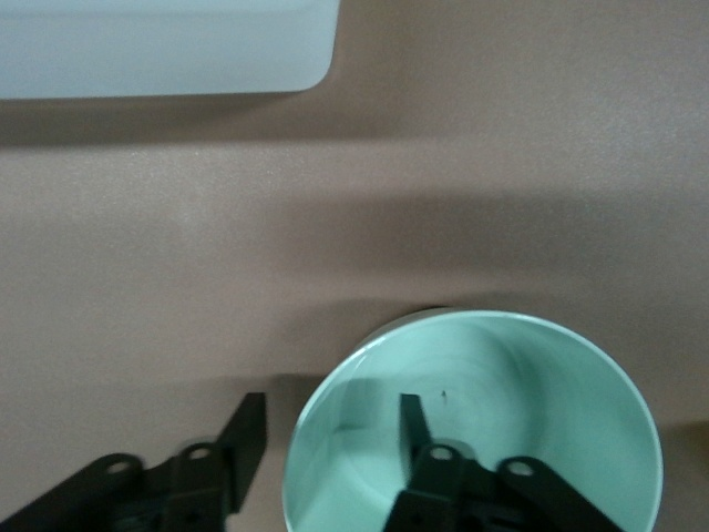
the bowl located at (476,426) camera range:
180 mm
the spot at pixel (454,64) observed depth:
155 mm
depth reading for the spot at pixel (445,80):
156 mm
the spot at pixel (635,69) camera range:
157 mm
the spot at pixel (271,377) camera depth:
174 mm
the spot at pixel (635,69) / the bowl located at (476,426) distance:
151 mm
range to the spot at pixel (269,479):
182 mm
